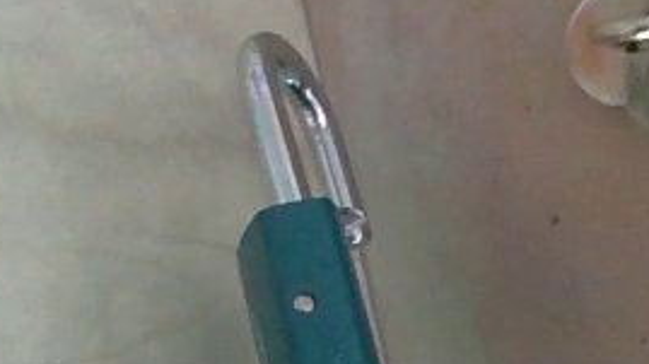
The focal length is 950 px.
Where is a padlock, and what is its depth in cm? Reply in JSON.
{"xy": [305, 283], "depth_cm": 8.7}
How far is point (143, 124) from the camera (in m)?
0.112
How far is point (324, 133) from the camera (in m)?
0.099
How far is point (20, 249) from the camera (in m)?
0.100
